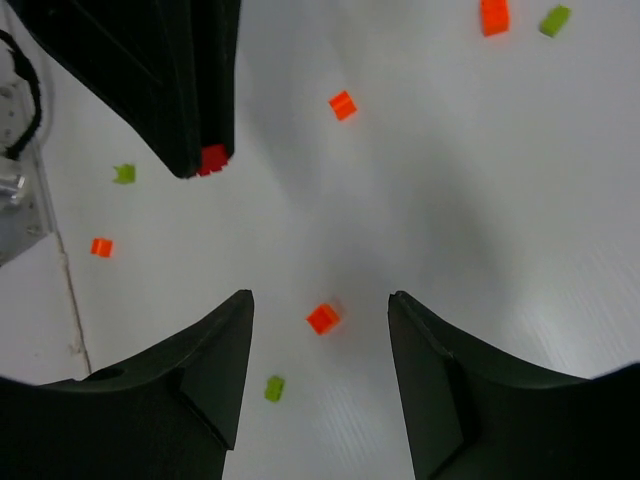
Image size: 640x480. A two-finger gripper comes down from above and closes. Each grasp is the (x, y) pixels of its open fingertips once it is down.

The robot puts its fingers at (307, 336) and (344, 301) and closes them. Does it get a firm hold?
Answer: Yes

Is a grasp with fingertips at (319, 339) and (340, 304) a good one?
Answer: Yes

